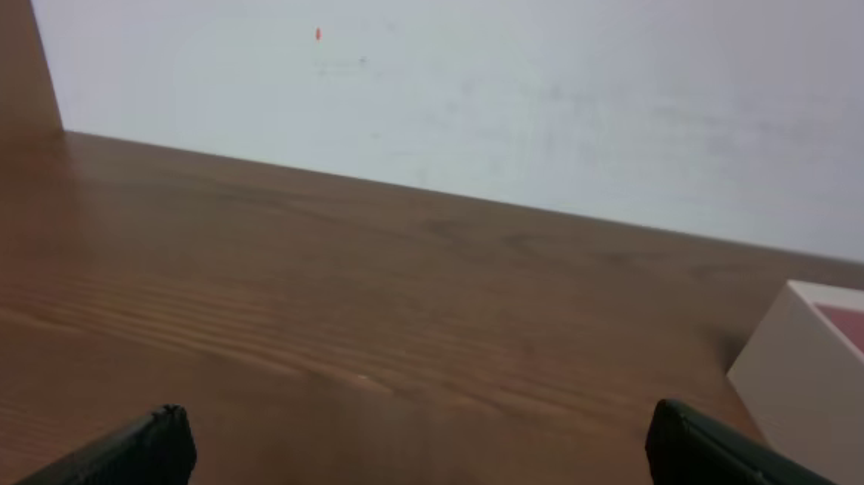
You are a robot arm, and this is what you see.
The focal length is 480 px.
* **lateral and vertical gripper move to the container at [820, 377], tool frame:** 24.0 cm to the right and 11.3 cm down.
